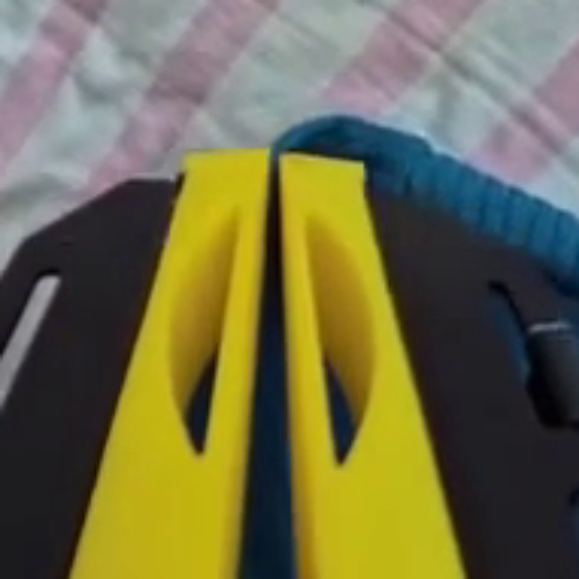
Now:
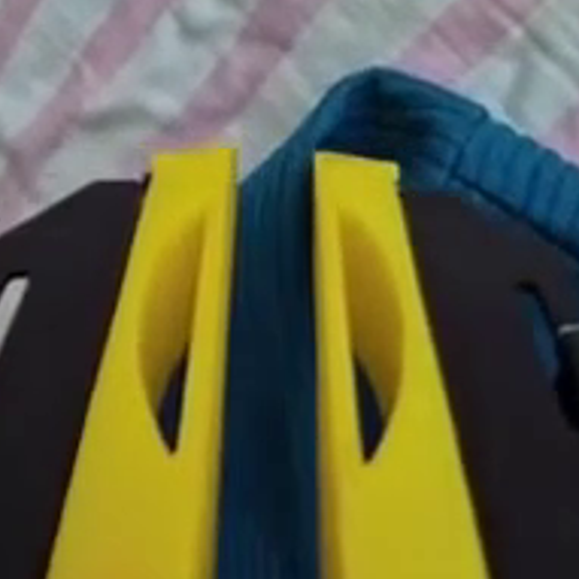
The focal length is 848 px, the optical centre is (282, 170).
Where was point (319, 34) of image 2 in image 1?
[236, 84]
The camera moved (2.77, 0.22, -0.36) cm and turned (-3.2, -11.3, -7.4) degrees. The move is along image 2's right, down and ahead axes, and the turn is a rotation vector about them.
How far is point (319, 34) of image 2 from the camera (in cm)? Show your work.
Same point in image 1: (236, 84)
Lens distortion: small
With the camera's turn undone = (236, 84) rotated by (3.2, 11.3, 7.4) degrees = (419, 40)
Disparity in x = 419 − 319 = 100 px
Pixels from centre = 419 − 282 = 137 px
Depth = (focal length × move right − pixels from centre × move ahead) ÷ disparity = (848 × 2.77 − 137 × (-0.36)) ÷ 100 = (2348.96 − (-49.32)) ÷ 100 = 2398.28 ÷ 100 = 24.0 cm
